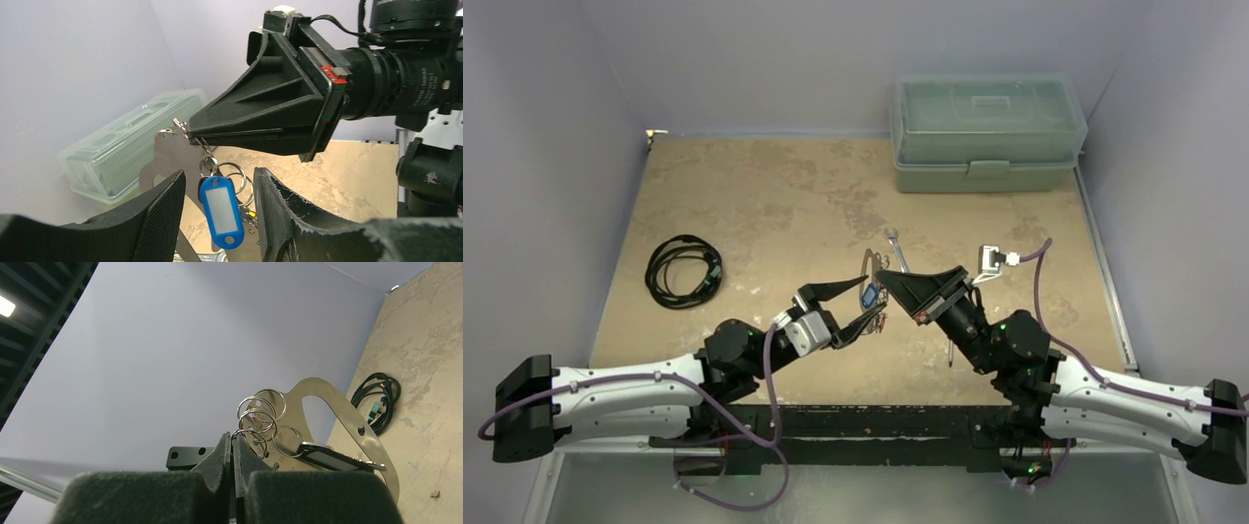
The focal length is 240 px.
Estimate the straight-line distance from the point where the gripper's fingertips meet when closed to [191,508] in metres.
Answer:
0.117

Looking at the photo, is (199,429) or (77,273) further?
(77,273)

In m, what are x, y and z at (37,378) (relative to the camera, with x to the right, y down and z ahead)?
(-0.600, -0.055, 0.708)

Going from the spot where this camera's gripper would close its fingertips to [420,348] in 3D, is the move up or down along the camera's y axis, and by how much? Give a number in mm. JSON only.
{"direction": "up", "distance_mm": 135}

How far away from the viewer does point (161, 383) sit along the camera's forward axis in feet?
2.428

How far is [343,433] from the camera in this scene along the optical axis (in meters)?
0.681

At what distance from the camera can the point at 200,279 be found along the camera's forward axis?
0.778 m

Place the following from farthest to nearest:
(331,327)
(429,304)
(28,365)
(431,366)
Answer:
1. (28,365)
2. (331,327)
3. (429,304)
4. (431,366)

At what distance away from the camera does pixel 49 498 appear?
66.3 cm

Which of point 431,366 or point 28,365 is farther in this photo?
point 28,365

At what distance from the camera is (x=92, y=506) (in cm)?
3.1

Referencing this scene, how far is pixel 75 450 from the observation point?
0.703 metres

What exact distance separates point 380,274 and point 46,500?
1.218 m

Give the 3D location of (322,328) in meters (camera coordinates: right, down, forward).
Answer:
(0.292, -0.228, 0.799)

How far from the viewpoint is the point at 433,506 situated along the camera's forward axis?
0.355m

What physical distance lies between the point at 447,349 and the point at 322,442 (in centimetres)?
41.1

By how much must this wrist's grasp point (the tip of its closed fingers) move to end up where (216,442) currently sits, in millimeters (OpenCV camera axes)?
(-57, 116, 593)

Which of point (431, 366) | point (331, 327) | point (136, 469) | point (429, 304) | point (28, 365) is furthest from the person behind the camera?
point (28, 365)

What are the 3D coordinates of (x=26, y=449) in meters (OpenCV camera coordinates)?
(-0.618, 0.157, 0.691)

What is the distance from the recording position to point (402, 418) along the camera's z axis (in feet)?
1.606

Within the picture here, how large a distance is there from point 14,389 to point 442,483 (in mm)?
3367

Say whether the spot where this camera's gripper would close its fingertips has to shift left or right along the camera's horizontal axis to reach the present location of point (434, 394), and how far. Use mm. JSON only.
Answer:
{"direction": "right", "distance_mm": 375}

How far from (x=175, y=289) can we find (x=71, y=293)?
2.389 meters

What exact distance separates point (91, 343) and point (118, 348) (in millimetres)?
86

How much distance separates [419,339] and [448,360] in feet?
0.394

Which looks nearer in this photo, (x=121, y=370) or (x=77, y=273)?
(x=121, y=370)

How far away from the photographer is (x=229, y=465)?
0.095 metres
